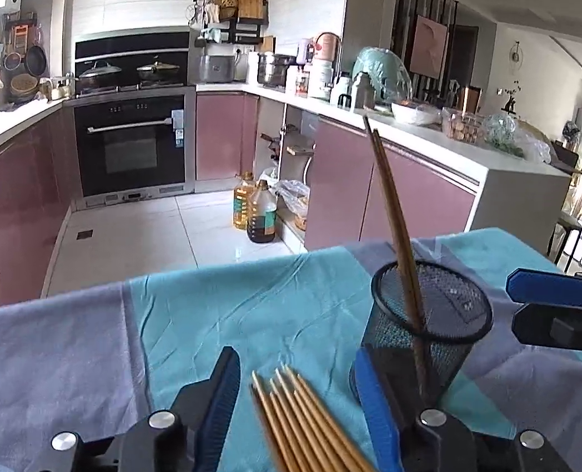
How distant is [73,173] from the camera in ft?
6.276

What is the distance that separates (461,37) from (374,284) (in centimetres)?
445.0

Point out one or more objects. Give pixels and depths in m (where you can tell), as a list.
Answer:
- black oven (133, 146): 2.053 m
- black mesh cup (433, 325)

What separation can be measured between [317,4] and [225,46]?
3.154 feet

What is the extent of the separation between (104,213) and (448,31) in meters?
3.923

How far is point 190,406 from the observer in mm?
81

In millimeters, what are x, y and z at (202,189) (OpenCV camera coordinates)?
(-639, -340, 2414)

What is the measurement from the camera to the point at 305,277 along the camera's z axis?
0.364 meters

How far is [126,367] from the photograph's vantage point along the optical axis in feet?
0.773

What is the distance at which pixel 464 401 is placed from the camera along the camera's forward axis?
23.4 centimetres

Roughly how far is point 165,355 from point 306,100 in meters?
1.357

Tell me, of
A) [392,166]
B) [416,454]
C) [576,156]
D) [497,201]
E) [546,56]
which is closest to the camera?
[416,454]

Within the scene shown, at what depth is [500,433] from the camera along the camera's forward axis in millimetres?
203

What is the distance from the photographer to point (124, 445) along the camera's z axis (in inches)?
2.40

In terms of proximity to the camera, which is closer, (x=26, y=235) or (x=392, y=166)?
(x=392, y=166)

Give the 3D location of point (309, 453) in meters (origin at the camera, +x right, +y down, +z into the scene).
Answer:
(0.012, 0.142, 0.191)

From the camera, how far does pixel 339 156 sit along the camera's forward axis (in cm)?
126.7

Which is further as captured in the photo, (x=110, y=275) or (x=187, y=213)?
(x=187, y=213)
